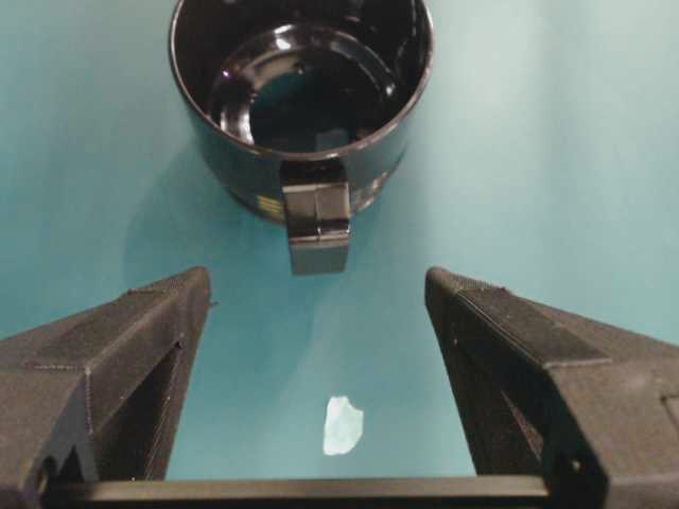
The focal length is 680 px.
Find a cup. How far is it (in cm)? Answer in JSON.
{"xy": [302, 90], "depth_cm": 23.9}
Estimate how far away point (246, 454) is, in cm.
21.1
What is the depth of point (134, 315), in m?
0.122
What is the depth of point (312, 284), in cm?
22.8
